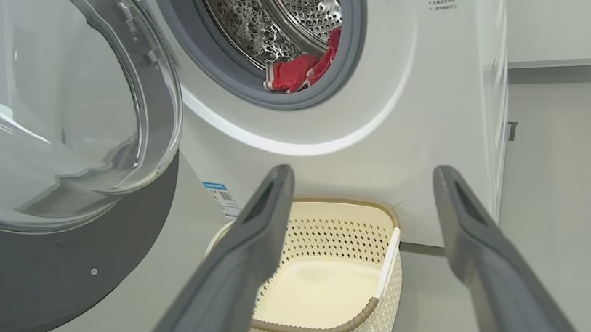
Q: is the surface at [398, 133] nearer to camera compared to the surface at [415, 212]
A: yes
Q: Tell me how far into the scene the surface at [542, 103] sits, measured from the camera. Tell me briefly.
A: I'd estimate 82.2 cm.
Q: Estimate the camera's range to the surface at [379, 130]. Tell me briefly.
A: Somewhere near 48.4 cm.
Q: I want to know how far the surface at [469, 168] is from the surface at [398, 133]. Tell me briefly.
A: The distance is about 10.7 cm.
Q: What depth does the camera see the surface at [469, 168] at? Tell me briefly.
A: Around 44.7 cm.
